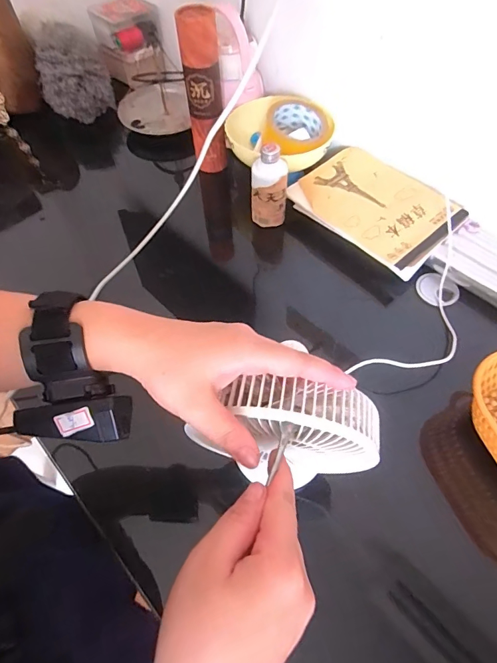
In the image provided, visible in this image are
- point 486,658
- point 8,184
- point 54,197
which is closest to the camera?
point 486,658

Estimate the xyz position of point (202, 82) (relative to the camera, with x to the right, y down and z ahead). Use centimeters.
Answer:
(-6.9, -37.3, 59.9)

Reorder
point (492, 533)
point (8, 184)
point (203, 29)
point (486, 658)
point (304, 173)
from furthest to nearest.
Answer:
1. point (8, 184)
2. point (304, 173)
3. point (203, 29)
4. point (492, 533)
5. point (486, 658)

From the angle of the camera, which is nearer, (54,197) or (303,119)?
(303,119)

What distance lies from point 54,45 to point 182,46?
0.39 m

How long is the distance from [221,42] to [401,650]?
852mm

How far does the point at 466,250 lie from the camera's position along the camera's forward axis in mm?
563

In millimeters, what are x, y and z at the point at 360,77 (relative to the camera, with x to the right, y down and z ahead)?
(209, -474, 746)

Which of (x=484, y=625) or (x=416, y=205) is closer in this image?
(x=484, y=625)

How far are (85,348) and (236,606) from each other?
0.16 m

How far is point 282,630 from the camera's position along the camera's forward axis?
0.18 m

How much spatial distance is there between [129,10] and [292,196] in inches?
23.79

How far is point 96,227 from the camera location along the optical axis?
1.08m

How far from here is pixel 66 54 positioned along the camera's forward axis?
761 mm

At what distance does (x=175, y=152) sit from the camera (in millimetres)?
785

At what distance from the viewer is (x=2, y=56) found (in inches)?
30.48

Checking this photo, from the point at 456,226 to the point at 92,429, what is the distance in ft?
1.79

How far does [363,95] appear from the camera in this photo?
2.529ft

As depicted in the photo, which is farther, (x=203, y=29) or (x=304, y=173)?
(x=304, y=173)

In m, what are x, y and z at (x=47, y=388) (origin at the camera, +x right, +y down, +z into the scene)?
(-0.130, 0.037, 0.258)

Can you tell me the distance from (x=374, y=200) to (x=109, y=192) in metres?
0.70

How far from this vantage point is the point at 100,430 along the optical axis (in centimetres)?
26.1

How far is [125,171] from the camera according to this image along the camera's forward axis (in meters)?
0.97
